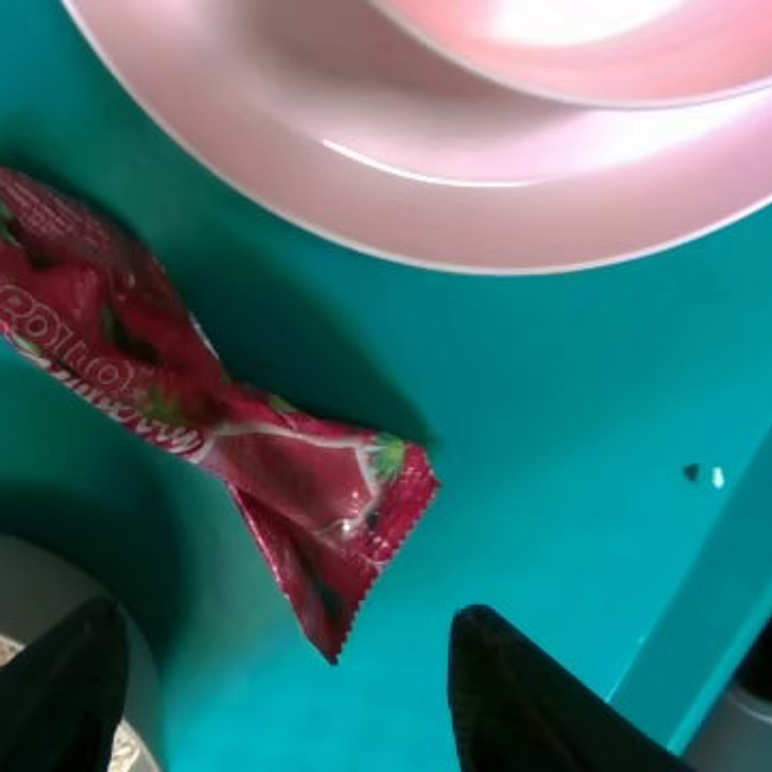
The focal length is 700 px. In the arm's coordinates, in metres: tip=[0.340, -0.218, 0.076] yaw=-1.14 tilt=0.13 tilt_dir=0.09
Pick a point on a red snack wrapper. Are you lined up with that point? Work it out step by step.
Red snack wrapper: at (329, 481)
Where the gripper would land: (277, 479)
Offset right in the picture: about 0.012 m
Offset up in the picture: about -0.005 m
Picture right, in the arm's axes = (cos(yaw), sin(yaw)) = (cos(-1.14), sin(-1.14)) = (0.418, -0.909)
Picture up, in the arm's axes = (-sin(yaw), cos(yaw)) = (0.909, 0.418)
Move = offset right * picture right + offset up * picture up = 0.012 * (0.418, -0.909) + (-0.005) * (0.909, 0.418) = (0.000, -0.013) m
Goal = tip + move = (0.340, -0.218) + (0.000, -0.013) = (0.340, -0.231) m
Length of the move = sqrt(0.000^2 + (-0.013)^2) = 0.013 m
Lined up (within 0.02 m)? 0.013 < 0.02, so yes
